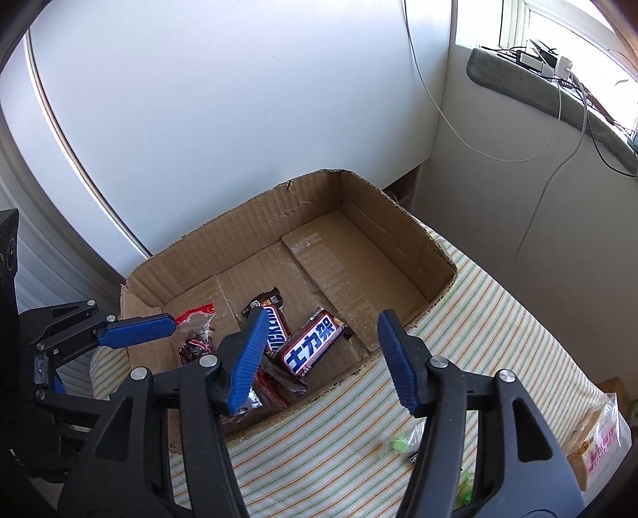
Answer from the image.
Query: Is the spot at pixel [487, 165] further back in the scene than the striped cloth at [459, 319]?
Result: yep
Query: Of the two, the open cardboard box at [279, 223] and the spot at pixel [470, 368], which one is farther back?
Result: the open cardboard box at [279, 223]
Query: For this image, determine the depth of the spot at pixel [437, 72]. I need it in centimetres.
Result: 35.1cm
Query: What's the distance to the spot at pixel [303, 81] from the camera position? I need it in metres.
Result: 0.229m
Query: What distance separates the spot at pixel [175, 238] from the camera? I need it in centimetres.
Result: 24.6cm
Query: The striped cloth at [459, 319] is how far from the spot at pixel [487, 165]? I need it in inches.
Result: 16.4in
